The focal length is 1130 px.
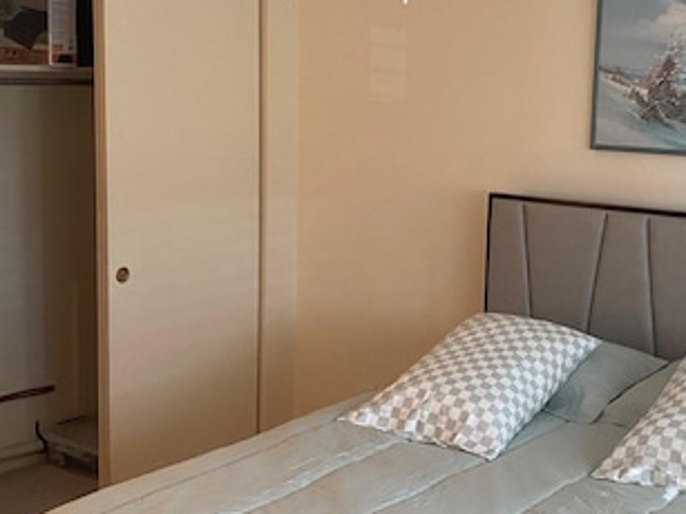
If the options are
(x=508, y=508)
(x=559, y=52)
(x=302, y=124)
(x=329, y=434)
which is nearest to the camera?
(x=508, y=508)

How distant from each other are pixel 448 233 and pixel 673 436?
4.86ft

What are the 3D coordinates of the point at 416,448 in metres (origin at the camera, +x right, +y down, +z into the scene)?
(0.19, 0.50, 2.95)

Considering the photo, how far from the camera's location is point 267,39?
167 inches

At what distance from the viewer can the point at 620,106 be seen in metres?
3.53

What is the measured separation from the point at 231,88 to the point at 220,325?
88cm

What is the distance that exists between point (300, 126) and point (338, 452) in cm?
179

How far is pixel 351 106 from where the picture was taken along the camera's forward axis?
166 inches

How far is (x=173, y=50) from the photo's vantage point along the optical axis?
13.0 ft

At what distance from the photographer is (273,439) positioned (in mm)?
3017

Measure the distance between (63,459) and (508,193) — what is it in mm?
2089

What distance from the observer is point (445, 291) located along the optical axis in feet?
13.3

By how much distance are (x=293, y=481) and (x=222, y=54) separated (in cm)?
192

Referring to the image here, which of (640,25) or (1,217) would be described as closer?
(640,25)

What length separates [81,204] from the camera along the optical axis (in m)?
4.65

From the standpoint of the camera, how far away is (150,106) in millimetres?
3920

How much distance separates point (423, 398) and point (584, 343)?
0.55 m

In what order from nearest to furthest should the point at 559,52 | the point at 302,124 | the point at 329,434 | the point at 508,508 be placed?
1. the point at 508,508
2. the point at 329,434
3. the point at 559,52
4. the point at 302,124

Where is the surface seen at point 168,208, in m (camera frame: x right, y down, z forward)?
(-0.60, -0.17, 4.03)

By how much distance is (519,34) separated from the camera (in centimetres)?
374

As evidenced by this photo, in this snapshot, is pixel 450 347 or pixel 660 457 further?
pixel 450 347

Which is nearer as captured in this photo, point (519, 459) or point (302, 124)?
point (519, 459)

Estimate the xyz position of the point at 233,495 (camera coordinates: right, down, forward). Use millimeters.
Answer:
(-245, 540, 2623)
